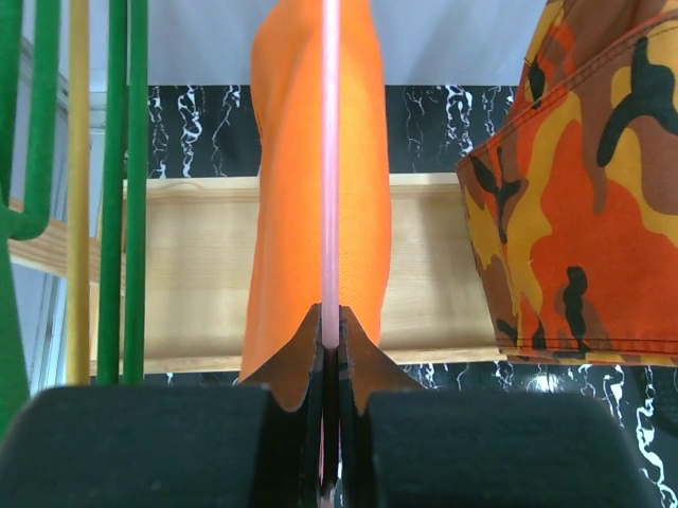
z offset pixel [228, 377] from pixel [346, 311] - 38.2 cm.
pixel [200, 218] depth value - 55.2 cm.
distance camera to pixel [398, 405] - 3.3 cm.
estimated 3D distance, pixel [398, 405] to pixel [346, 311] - 9.8 cm.
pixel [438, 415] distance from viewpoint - 3.3 cm.
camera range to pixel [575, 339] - 28.7 cm.
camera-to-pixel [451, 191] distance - 54.3 cm.
